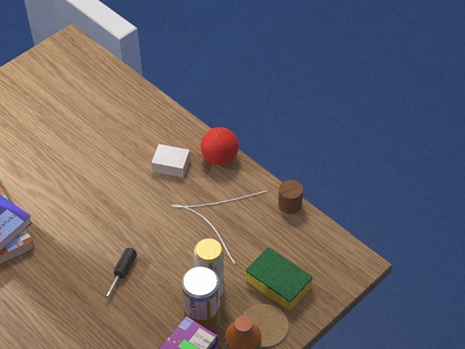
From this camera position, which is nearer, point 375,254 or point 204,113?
point 375,254

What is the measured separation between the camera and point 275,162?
324.5 cm

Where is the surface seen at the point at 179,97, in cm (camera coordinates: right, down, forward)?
(-18.9, -27.8, 344.0)

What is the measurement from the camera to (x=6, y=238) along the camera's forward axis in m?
1.836

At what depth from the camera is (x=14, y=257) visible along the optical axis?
185.9 centimetres

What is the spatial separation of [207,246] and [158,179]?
0.314 metres

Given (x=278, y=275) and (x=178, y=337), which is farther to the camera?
(x=278, y=275)

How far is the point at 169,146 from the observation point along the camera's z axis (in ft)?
6.559

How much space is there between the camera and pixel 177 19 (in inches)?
145.74

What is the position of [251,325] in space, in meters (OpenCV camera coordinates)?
(0.032, 0.253, 1.610)

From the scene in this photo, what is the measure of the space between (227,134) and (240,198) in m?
0.136

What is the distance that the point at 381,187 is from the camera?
3.176 metres

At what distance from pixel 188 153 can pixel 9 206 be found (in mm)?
378

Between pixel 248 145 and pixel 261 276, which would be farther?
pixel 248 145

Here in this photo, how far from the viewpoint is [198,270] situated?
66.73 inches

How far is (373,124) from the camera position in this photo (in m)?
3.352

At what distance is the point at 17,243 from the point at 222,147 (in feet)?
1.472
